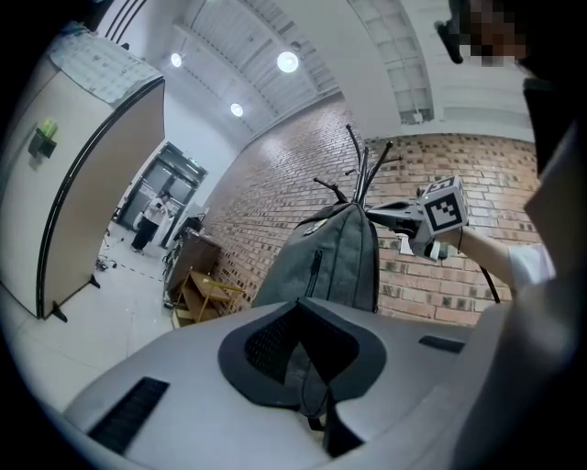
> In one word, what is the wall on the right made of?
Brick
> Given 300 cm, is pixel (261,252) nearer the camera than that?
Yes.
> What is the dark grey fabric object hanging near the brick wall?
It is a backpack.
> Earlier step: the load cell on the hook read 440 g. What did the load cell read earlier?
440 g
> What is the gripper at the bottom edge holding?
It doesn't appear to be holding anything clearly visible.
